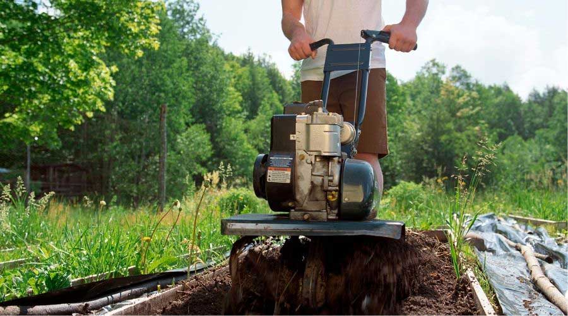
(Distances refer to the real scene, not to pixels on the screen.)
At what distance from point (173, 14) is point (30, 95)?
25.6 m

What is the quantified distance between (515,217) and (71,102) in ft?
36.8

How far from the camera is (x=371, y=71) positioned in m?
3.14

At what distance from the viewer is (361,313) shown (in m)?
2.05

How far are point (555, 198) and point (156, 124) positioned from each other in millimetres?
23451

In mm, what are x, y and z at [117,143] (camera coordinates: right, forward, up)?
(-8543, 27719, 727)

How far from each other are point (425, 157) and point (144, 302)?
34.5m

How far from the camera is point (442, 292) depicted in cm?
268

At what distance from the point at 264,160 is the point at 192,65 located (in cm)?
3586

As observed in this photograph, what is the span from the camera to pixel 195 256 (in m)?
3.40

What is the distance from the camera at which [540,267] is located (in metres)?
4.01

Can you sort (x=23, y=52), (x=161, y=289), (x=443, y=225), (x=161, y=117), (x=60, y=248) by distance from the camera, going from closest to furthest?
(x=161, y=289), (x=60, y=248), (x=443, y=225), (x=23, y=52), (x=161, y=117)

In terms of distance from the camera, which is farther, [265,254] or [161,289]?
[161,289]

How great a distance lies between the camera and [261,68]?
56.8 metres

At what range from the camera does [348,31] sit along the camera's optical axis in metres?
3.21

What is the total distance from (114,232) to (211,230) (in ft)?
2.77

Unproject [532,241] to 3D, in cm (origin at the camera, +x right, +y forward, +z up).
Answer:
(247, 537, -82)

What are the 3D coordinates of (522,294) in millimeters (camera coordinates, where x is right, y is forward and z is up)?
(1428, 3238, -813)

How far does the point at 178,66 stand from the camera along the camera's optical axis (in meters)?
31.0

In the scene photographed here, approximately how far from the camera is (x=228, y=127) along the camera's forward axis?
3800 cm

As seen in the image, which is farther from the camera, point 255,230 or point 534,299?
point 534,299

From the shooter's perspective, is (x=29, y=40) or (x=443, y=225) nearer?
(x=443, y=225)

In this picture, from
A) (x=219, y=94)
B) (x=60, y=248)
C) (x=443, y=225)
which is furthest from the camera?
(x=219, y=94)
